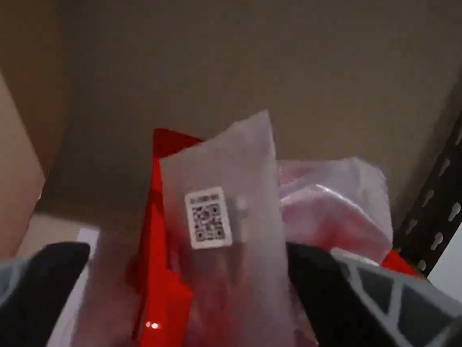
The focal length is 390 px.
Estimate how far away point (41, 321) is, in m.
0.095
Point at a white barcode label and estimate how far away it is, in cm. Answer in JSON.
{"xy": [205, 207], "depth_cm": 10.7}
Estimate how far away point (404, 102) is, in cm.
37.5
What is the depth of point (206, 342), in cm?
10.0
